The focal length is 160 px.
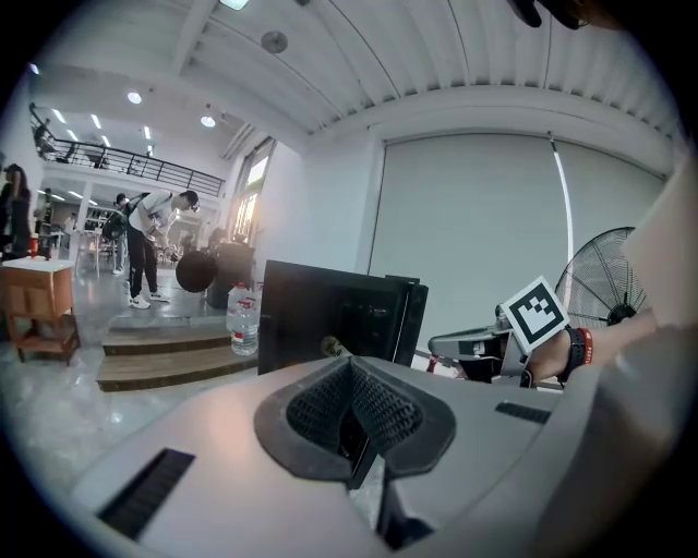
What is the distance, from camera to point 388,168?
5.510 feet

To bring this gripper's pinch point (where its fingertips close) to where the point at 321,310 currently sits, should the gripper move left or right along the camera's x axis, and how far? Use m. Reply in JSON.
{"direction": "left", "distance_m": 0.124}

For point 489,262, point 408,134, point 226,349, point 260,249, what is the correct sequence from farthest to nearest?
point 260,249 → point 408,134 → point 226,349 → point 489,262

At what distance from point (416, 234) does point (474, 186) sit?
2.403 feet

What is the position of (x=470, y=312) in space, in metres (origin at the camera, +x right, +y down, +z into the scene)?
(1.035, 0.320, 1.196)

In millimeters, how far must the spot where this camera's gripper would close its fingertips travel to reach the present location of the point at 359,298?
460

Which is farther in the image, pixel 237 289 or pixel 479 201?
pixel 237 289

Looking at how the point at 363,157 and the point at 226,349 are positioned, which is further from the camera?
the point at 363,157

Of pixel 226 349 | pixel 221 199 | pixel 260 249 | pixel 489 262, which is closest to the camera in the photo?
pixel 489 262

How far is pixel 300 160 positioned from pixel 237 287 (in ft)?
6.84

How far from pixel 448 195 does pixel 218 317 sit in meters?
2.77

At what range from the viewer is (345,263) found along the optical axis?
160.0 centimetres

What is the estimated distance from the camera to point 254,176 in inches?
162.63

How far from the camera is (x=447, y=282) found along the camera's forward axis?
4.345 feet

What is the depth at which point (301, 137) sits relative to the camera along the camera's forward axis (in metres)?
2.01

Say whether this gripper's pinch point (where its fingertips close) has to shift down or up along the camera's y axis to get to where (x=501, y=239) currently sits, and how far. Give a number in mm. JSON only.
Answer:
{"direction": "up", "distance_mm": 349}

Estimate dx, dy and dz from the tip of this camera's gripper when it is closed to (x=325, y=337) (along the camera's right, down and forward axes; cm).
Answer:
(-10.9, 22.9, 60.1)

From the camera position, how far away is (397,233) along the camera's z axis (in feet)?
5.23

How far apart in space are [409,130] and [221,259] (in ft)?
9.04

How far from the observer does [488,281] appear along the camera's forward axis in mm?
1129

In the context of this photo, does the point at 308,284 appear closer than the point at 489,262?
Yes

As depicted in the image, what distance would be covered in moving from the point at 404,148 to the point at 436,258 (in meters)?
1.34

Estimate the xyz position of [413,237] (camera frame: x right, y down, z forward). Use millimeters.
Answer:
(630, -360, 1505)

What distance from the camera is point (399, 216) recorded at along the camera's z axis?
158.8 cm

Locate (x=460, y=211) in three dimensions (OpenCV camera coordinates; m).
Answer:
(1.014, -0.564, 1.271)

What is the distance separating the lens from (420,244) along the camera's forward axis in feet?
4.82

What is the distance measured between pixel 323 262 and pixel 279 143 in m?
3.09
